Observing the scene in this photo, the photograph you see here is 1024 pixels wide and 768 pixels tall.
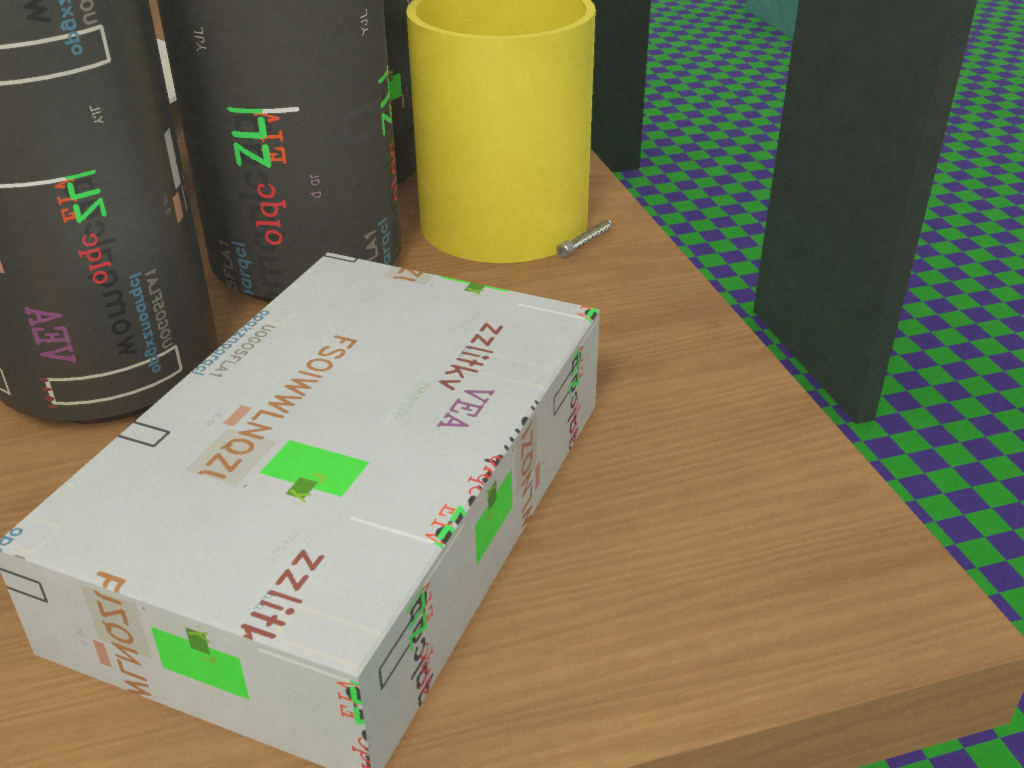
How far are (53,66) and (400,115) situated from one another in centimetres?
18.6

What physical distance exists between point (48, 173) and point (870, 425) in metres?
1.718

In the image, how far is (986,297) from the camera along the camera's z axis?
2152 millimetres

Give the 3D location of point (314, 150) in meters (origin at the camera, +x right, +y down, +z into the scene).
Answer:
(-0.063, -0.074, 0.336)

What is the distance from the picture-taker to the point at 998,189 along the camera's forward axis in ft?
8.376

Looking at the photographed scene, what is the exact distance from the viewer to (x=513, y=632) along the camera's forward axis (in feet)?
0.828

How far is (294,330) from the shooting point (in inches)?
11.55

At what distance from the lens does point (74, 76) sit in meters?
0.259

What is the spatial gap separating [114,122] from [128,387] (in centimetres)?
7.8

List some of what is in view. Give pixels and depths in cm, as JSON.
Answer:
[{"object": "bolt", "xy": [581, 239], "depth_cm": 40.1}, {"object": "mug", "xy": [502, 124], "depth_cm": 36.4}]

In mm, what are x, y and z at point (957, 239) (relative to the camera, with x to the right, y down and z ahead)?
(987, -320, 2352)

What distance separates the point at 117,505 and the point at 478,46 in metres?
0.194

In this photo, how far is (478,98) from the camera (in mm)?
360

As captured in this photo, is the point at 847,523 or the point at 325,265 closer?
the point at 847,523

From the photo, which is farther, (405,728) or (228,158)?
(228,158)

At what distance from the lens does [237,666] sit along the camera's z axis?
0.213 m

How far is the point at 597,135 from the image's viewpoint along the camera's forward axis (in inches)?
101.21

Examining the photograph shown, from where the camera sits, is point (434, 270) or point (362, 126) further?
point (434, 270)
